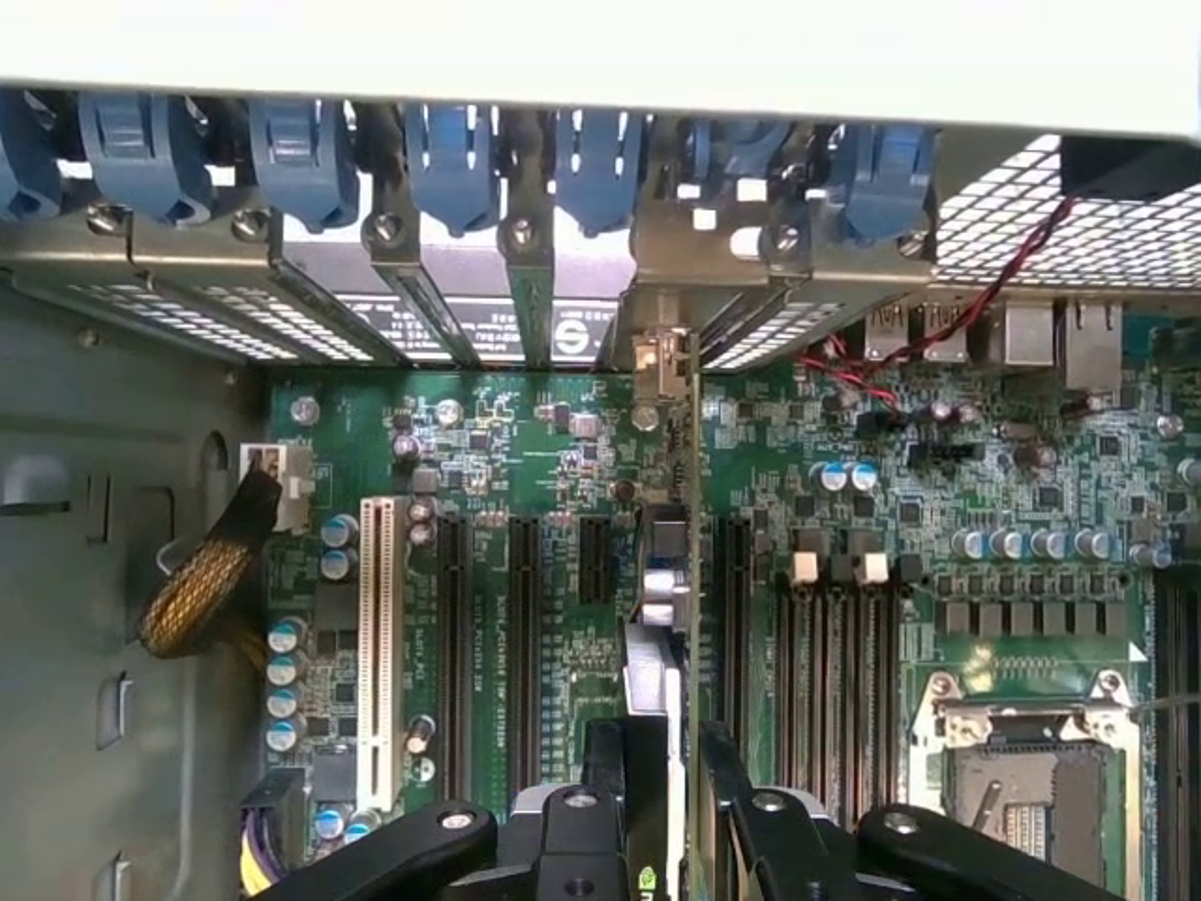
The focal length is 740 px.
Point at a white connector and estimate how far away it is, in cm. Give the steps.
Location: (381, 515)
Edge pixels: (379, 809), (382, 498)
Apparent span = sqrt((382 - 379)^2 + (809 - 498)^2) = 311 px
Physical span ≈ 8.6 cm
Distance from the camera = focal length * physical span / apparent span = 740 * 8.6 / 311 = 20.5 cm
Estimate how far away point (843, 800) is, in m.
0.22
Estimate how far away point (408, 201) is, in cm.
10.8
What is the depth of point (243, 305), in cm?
13.5
